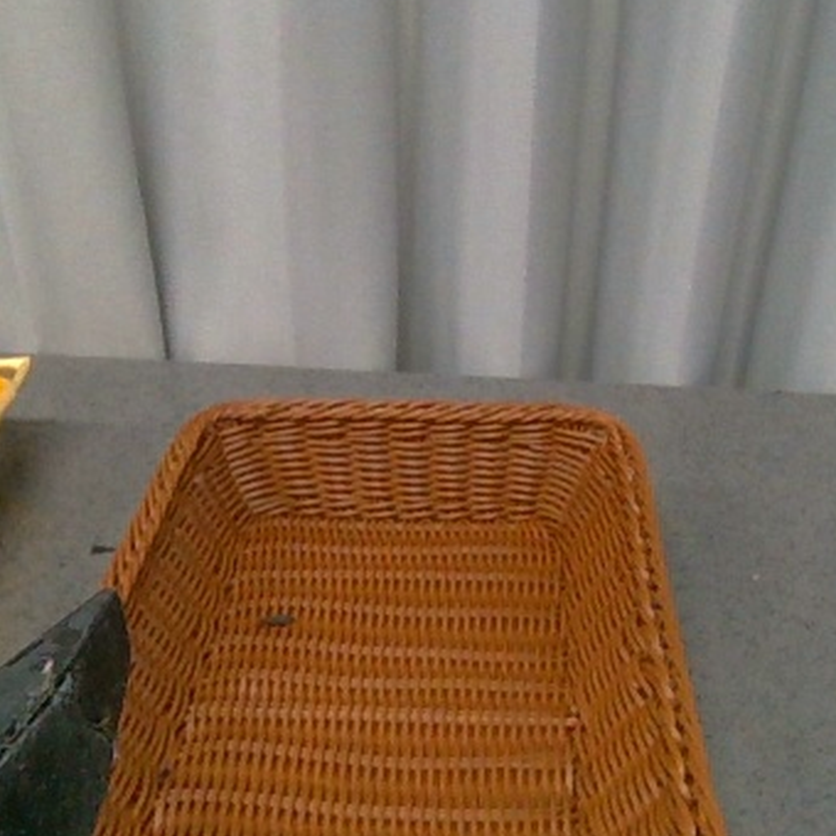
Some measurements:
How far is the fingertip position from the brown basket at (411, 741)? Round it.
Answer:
34cm
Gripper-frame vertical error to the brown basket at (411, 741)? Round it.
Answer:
down by 26cm
